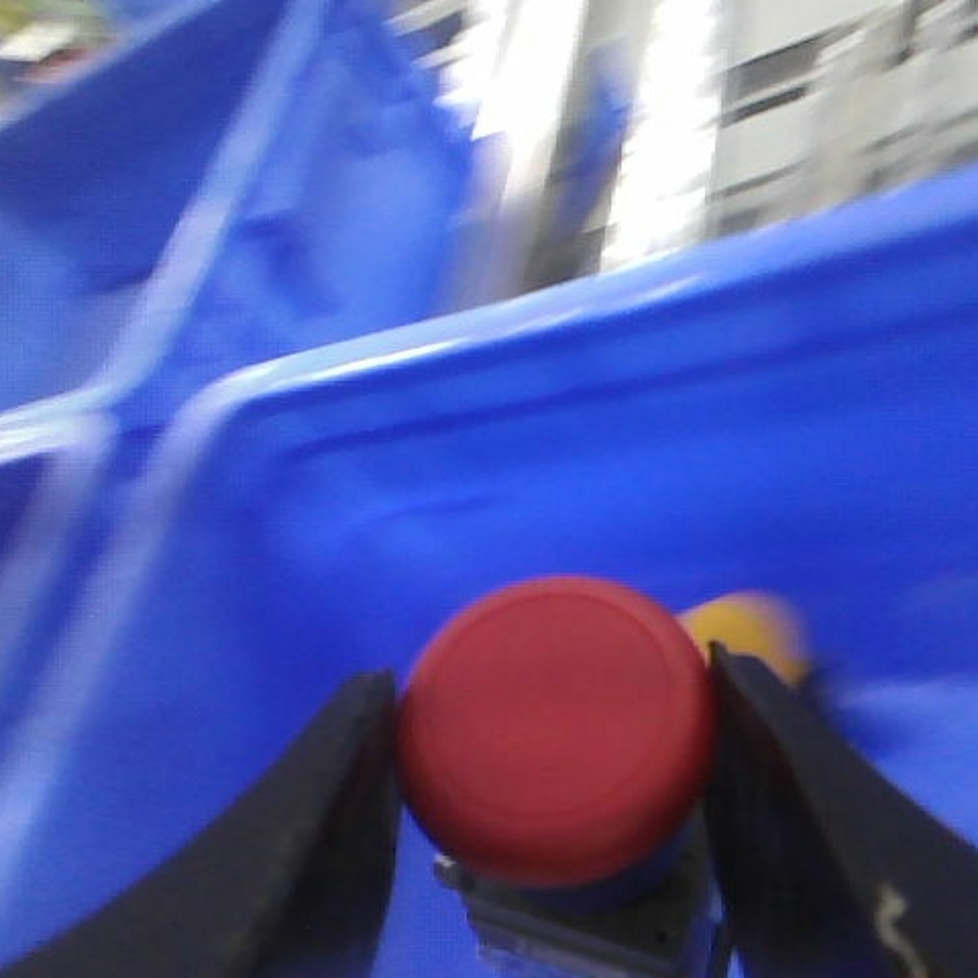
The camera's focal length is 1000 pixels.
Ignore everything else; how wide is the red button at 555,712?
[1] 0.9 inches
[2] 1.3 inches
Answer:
[2] 1.3 inches
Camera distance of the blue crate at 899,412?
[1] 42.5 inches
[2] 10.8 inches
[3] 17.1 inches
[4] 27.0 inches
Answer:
[2] 10.8 inches
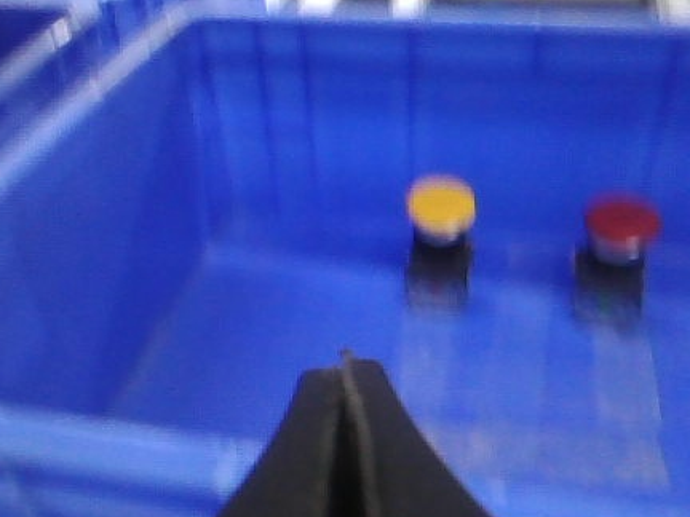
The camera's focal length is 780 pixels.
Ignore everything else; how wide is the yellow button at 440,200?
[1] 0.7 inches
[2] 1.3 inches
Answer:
[2] 1.3 inches
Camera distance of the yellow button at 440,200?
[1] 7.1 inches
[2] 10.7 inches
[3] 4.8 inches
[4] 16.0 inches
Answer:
[4] 16.0 inches
